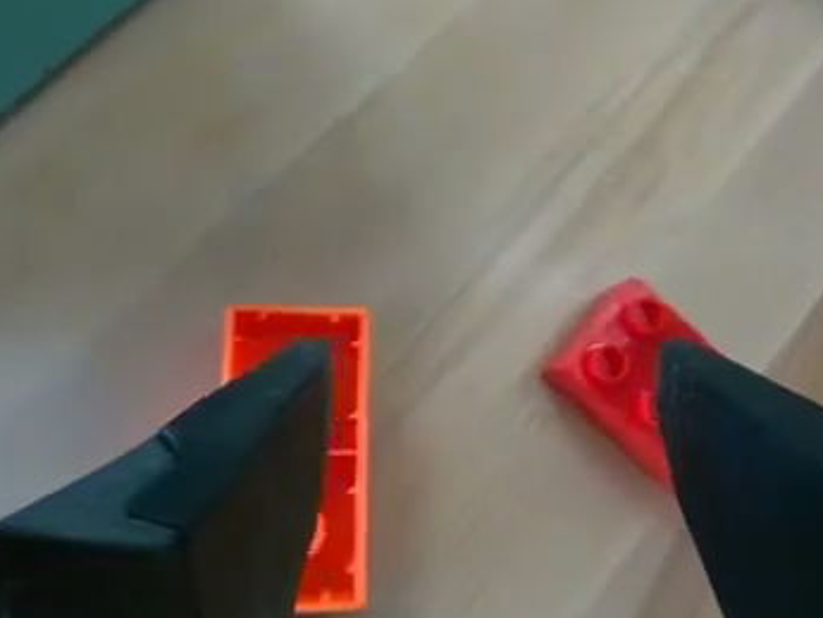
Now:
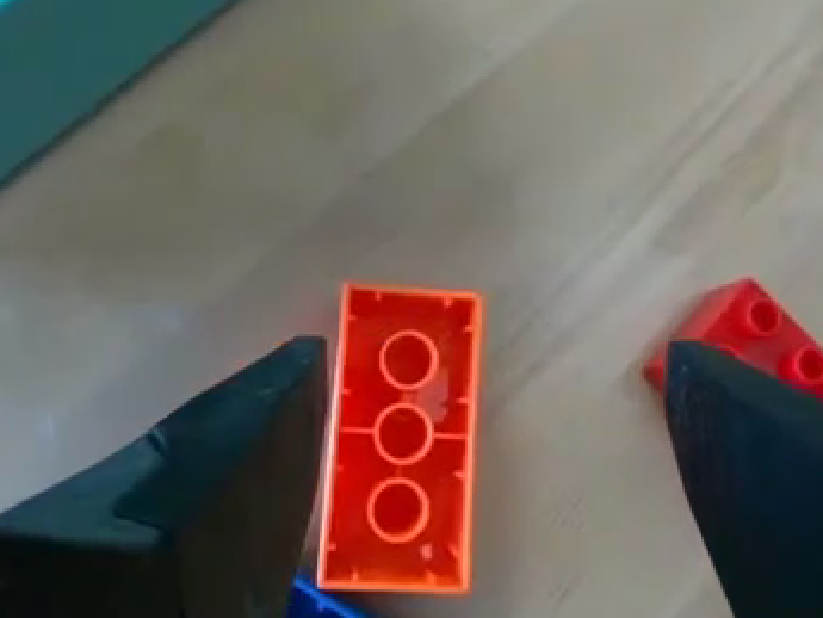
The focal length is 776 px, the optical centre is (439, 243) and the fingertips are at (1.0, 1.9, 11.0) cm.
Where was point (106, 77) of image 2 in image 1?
out of view
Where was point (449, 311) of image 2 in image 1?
[336, 327]
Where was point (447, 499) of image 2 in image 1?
[342, 515]
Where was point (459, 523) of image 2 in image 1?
[353, 539]
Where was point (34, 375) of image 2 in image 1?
out of view
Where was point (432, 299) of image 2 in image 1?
[319, 316]
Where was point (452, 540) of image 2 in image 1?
[347, 556]
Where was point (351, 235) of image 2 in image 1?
[238, 258]
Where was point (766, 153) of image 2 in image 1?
[652, 155]
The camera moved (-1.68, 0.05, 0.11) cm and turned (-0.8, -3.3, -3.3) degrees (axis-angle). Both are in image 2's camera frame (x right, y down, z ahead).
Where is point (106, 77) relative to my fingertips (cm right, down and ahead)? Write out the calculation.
Same point in image 1: out of view, so can't triangulate
Depth by eye ≈ 17.6 cm
Right of the camera = (x - centre x) × depth / focal length = (106 - 439) × 17.6 / 776 = -7.6 cm
Down from the camera = (y - centre y) × depth / focal length = (77 - 243) × 17.6 / 776 = -3.8 cm
Offset = (right, down, depth) - fingertips = (-7.6, -3.8, 17.6) - (1.0, 1.9, 11.0) = (-8.6, -5.7, 6.6) cm
Is that point where the fingertips would close? no
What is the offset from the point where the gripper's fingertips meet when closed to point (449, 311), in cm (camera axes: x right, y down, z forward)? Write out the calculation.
Same point in image 1: (336, 327)
Lens distortion: small
Corrected for the turn = (336, 327) rotated by (0.8, 3.3, 3.3) degrees = (377, 311)
Shift in x = 377 - 449 = -72 px
Pixels from centre = 377 - 439 = -62 px
Depth = (focal length × move right - pixels from centre × move ahead) / shift = (776 × (-1.68) - (-62) × 0.11) / (-72) = (-1303.68 - (-6.82)) / (-72) = -1296.86 / (-72) = 18.0 cm
Right of the camera = (x - centre x) × depth / focal length = (449 - 439) × 18.0 / 776 = 0.2 cm
Down from the camera = (y - centre y) × depth / focal length = (311 - 243) × 18.0 / 776 = 1.6 cm
Offset = (right, down, depth) - fingertips = (0.2, 1.6, 18.0) - (1.0, 1.9, 11.0) = (-0.8, -0.3, 7.0) cm
Is that point where the fingertips would close? no
